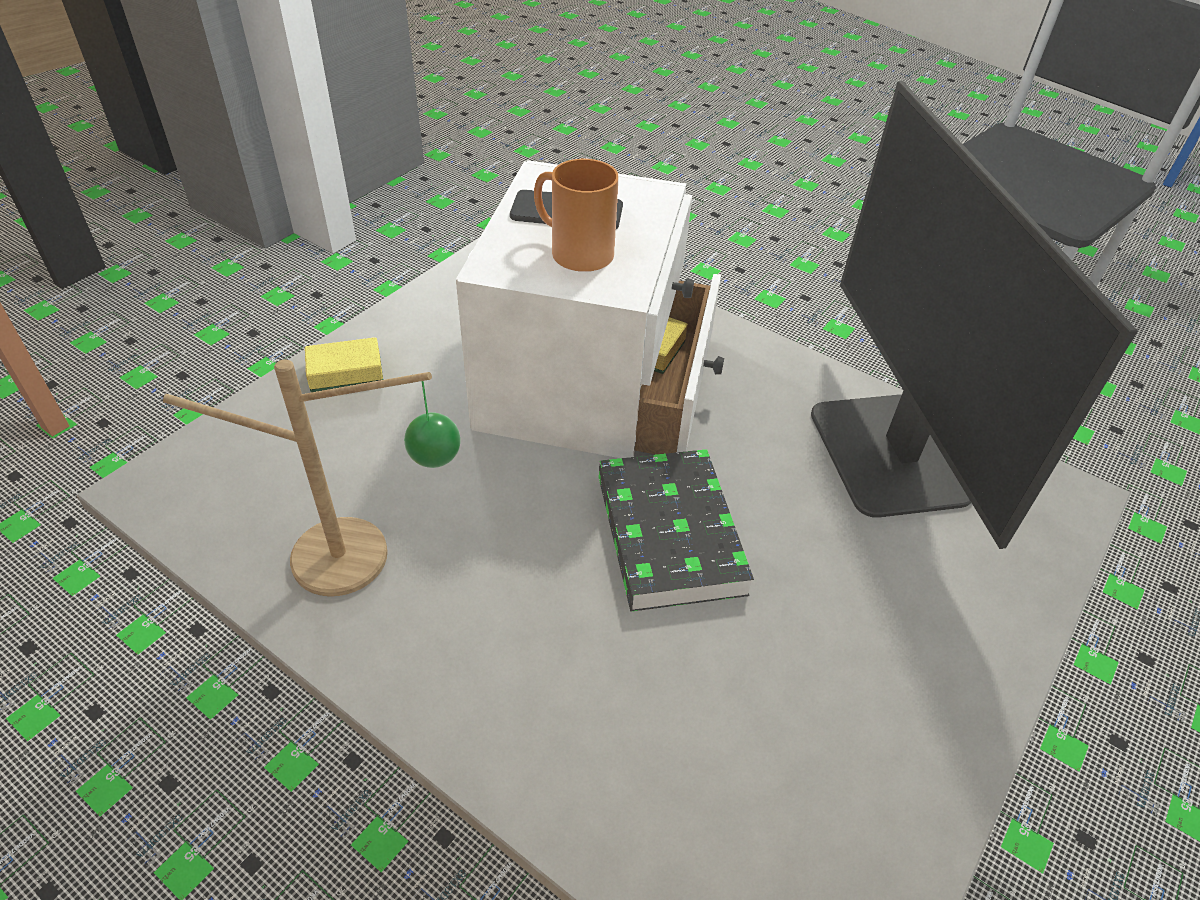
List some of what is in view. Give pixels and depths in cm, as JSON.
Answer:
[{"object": "book", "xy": [672, 530], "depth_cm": 109.7}, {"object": "mug", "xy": [581, 213], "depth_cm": 103.4}]

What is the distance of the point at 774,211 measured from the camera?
2.907 m

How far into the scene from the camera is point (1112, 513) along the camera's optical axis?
119.0cm

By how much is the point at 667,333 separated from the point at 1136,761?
119.6 centimetres

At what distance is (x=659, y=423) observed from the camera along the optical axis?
3.875 ft

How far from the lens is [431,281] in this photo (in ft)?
4.911

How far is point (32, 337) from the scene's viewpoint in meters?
2.329

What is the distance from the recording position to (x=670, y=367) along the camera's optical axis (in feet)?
4.428

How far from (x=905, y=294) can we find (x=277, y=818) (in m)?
1.306

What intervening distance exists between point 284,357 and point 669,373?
135.5cm

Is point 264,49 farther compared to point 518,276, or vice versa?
point 264,49

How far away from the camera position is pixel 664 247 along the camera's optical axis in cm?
113.7

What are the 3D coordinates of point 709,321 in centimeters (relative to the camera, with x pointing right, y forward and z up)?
(15.6, 125.0, 18.3)

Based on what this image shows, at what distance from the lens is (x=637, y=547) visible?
107.7 centimetres

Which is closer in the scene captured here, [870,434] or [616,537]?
[616,537]

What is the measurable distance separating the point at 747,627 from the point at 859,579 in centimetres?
16.6

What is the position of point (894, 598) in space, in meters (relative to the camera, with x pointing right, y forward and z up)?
(0.362, 1.081, -0.183)

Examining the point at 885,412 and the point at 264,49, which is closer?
the point at 885,412
